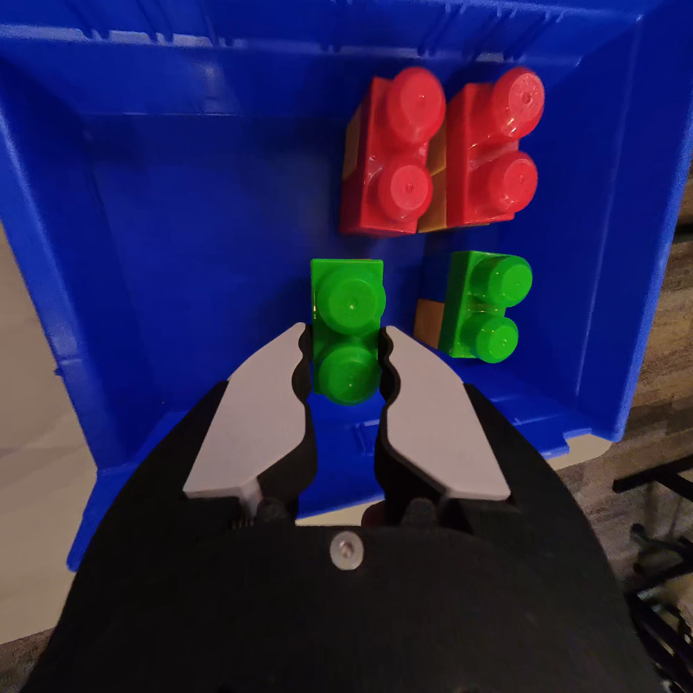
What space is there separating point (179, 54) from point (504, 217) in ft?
0.56

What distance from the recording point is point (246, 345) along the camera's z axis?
207 mm

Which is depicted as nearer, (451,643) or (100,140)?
(451,643)

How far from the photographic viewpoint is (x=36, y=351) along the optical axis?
0.18 meters

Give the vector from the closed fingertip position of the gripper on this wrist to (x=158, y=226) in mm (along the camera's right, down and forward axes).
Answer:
(-115, -66, 32)

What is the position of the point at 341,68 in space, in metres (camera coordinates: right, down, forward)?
(-0.002, -0.135, 0.141)

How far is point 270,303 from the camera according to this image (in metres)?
0.20

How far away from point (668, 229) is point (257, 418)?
196 mm

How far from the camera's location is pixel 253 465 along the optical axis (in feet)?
0.22

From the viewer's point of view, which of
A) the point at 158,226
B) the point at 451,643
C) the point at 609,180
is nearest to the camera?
the point at 451,643

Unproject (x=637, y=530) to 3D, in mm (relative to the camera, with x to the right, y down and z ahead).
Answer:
(1705, 1079, 1702)

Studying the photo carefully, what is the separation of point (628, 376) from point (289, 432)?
18.5cm

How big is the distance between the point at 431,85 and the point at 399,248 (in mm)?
99

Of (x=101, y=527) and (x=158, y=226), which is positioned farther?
(x=158, y=226)

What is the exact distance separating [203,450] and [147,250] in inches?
6.41

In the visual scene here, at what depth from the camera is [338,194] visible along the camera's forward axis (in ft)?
0.63

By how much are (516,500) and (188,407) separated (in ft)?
0.69

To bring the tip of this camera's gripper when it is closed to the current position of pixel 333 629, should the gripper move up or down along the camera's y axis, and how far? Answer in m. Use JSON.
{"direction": "down", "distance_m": 0.048}

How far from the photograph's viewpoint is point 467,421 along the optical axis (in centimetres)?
8.0

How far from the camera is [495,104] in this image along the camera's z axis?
0.13 m

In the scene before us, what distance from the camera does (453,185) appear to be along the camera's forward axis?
6.33 inches

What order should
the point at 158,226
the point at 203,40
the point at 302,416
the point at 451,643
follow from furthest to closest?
1. the point at 158,226
2. the point at 203,40
3. the point at 302,416
4. the point at 451,643

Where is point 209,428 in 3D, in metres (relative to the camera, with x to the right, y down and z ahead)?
(-0.036, 0.022, 0.077)

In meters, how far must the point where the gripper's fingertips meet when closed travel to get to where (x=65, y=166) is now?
0.16

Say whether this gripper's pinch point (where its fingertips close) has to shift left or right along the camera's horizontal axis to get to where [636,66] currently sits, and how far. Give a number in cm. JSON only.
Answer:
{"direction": "right", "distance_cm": 13.3}

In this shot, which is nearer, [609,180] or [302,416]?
[302,416]

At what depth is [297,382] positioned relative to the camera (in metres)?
0.10
